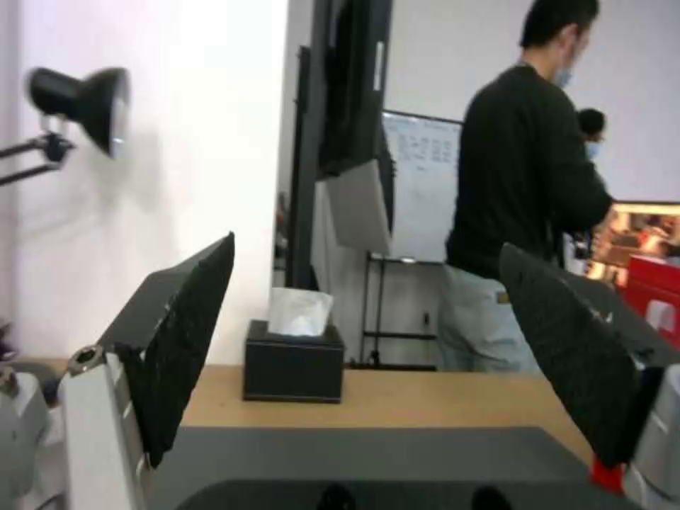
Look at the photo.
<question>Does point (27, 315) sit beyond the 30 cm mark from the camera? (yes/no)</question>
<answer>yes</answer>
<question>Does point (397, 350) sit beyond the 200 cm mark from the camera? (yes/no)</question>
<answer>yes</answer>
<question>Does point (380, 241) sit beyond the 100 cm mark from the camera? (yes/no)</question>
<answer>yes</answer>
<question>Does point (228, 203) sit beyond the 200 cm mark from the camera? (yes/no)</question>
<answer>no</answer>
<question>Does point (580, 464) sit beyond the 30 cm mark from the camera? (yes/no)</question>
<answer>yes</answer>
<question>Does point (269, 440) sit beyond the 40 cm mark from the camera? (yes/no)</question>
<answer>yes</answer>
